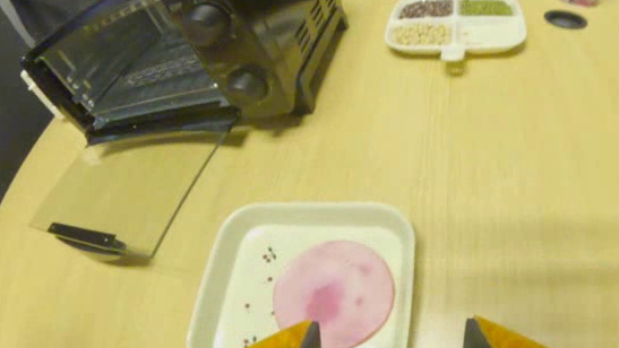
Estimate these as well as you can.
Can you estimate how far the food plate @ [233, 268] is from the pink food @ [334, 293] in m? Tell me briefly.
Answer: About 0.086m, straight-line.
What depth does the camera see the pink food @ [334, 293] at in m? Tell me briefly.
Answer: Roughly 0.222m from the viewpoint.
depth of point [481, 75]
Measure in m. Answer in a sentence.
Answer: That's 0.301m.
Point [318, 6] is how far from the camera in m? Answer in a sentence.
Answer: Point [318, 6] sits about 0.368m away.
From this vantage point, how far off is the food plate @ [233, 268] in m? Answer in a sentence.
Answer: The food plate @ [233, 268] sits about 0.265m away.
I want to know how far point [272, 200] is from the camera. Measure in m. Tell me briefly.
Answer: Depth: 0.296m.
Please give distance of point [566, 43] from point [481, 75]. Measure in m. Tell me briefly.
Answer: About 0.122m apart.
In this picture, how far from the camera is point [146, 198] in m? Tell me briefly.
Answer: Roughly 0.371m.
